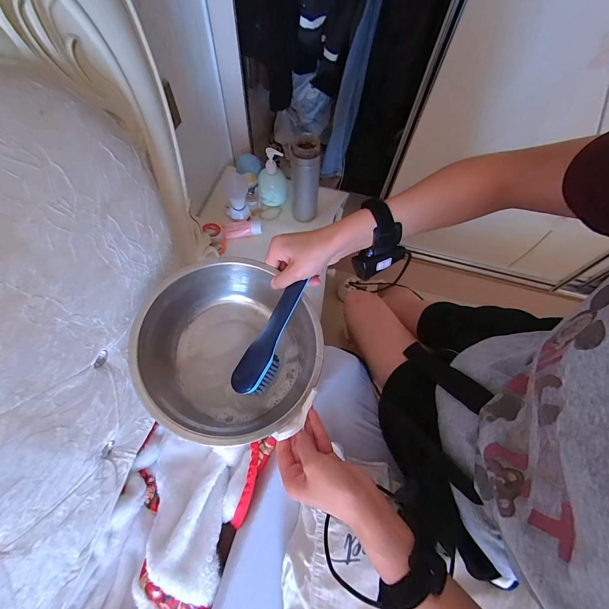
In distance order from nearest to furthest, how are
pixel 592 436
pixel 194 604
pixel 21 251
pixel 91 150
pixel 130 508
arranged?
pixel 592 436, pixel 21 251, pixel 91 150, pixel 194 604, pixel 130 508

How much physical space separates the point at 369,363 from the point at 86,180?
50.5cm

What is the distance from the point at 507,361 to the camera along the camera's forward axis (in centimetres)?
37.2

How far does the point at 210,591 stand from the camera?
40.7cm

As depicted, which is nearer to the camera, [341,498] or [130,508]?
[341,498]

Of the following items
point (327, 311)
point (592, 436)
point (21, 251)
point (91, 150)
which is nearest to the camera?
point (592, 436)

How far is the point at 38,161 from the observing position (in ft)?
0.806

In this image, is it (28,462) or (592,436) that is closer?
(592,436)

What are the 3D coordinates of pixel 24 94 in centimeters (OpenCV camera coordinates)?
(-21.7, -16.3, 23.6)

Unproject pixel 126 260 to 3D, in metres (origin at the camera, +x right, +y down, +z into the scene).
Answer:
(-0.208, -0.051, 0.355)

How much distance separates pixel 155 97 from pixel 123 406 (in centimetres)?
40.5

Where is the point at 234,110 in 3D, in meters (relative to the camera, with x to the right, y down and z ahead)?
(-0.181, -0.503, 0.789)

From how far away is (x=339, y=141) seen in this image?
2.931 ft

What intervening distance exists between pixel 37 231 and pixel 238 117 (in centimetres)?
70.4

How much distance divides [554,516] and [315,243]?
12.15 inches

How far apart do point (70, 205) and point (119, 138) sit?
9.4 centimetres

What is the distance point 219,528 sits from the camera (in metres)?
0.437

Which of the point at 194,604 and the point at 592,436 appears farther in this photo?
the point at 194,604

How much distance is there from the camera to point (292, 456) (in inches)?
13.79

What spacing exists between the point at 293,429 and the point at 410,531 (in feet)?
0.491

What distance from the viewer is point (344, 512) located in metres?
0.286

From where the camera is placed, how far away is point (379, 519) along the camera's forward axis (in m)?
0.281

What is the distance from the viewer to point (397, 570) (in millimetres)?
266
